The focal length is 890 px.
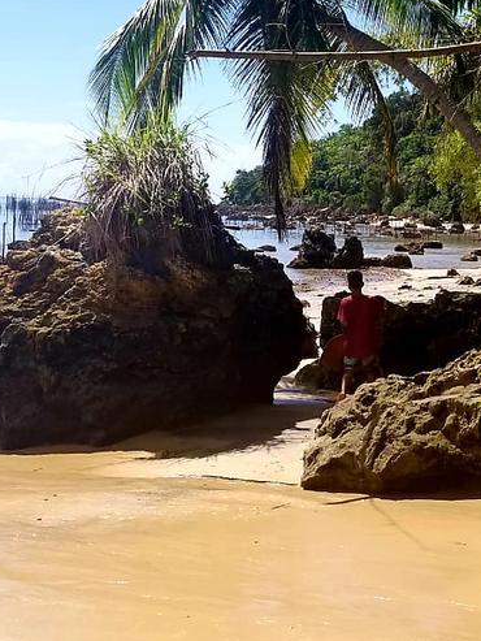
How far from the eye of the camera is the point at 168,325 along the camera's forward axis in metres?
9.30

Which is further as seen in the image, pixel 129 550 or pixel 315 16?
pixel 315 16

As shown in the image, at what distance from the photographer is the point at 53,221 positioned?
10289 mm

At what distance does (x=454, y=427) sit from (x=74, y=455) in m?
3.84

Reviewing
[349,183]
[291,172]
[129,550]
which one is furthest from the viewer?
[349,183]

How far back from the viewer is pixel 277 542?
17.4 feet

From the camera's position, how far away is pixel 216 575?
15.8 ft

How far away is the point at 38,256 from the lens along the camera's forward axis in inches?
389

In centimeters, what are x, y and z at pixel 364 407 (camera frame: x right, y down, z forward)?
(97, 67, 696)

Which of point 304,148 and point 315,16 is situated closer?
point 315,16

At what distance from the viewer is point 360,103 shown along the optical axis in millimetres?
11488

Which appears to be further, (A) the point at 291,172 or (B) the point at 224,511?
(A) the point at 291,172

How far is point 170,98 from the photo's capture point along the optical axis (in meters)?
10.7

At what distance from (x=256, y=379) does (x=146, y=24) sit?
4554 millimetres

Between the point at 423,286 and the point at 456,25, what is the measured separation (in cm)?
1107

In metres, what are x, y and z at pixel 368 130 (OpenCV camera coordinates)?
(1.81, -2.69, 12.31)

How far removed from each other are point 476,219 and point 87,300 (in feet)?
160

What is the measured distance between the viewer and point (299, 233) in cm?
6111

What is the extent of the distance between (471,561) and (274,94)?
7.76 m

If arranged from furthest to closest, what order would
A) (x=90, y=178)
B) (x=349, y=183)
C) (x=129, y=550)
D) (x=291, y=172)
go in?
(x=349, y=183) → (x=291, y=172) → (x=90, y=178) → (x=129, y=550)

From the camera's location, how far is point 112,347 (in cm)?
910

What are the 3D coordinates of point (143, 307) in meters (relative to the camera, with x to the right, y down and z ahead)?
(-0.99, -0.14, 9.26)

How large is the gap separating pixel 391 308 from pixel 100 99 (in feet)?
14.9
